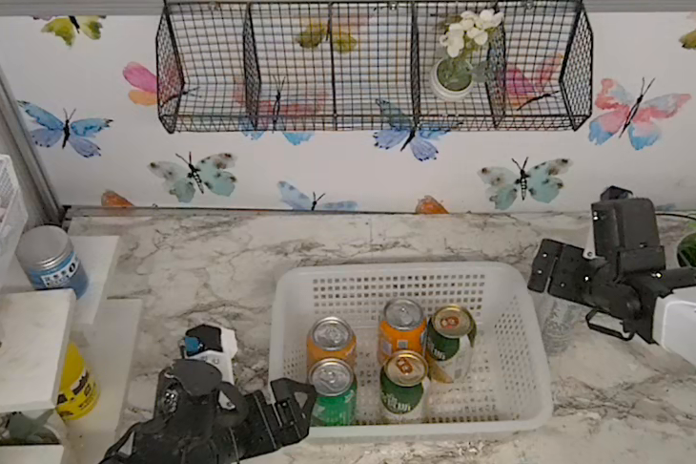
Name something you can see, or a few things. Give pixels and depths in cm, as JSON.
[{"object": "green soda can", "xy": [333, 396], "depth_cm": 88.0}, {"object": "green gold beer can", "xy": [403, 372], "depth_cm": 89.3}]
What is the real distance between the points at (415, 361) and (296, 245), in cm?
37.3
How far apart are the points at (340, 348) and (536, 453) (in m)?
0.298
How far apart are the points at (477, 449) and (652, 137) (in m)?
0.578
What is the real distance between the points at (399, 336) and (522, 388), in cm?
17.5
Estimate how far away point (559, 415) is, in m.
0.993
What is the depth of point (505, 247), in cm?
118.7
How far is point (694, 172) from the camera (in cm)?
120.7
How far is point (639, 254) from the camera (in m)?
0.746
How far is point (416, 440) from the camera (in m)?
0.950
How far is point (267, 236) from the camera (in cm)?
121.0
